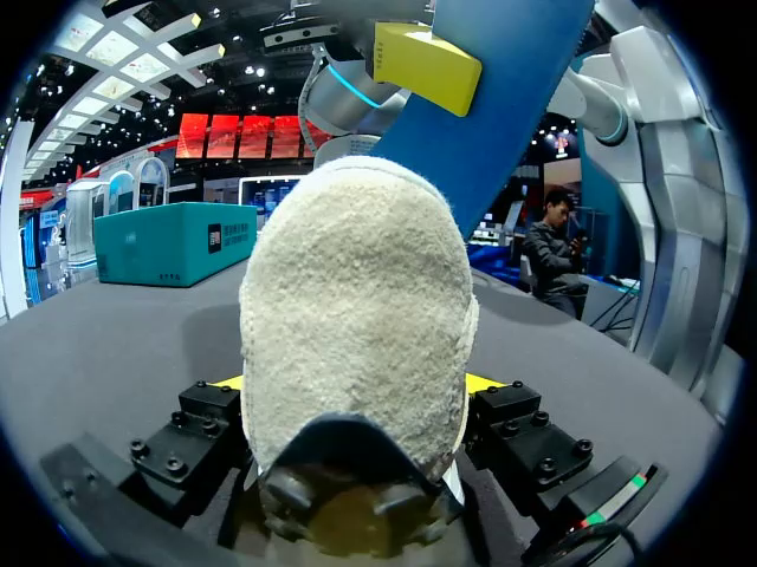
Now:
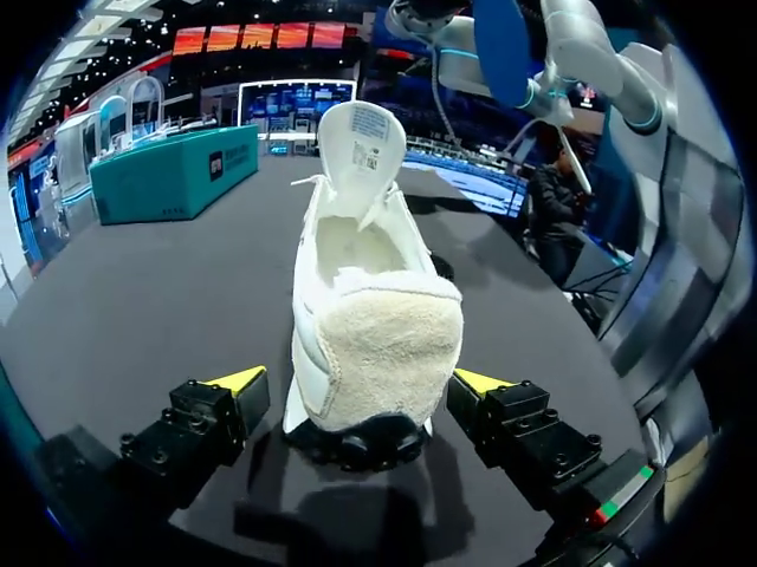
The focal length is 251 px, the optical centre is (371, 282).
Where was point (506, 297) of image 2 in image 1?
[530, 337]
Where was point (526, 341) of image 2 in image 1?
[565, 371]
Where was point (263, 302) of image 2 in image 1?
hidden
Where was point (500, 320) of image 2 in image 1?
[531, 358]
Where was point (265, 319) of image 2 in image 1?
hidden
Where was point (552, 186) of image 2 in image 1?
[546, 242]
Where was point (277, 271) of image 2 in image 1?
hidden
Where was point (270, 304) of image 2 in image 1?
hidden
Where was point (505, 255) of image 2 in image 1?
[517, 304]
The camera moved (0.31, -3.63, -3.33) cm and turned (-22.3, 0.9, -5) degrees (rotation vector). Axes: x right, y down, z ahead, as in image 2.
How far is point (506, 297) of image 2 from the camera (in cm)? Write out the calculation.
In image 1: (530, 337)
Lens distortion: too large to triangulate
Depth by eye ≈ 28.2 cm
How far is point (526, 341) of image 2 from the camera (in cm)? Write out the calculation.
In image 1: (565, 371)
Lens distortion: too large to triangulate
Depth by eye ≈ 22.1 cm
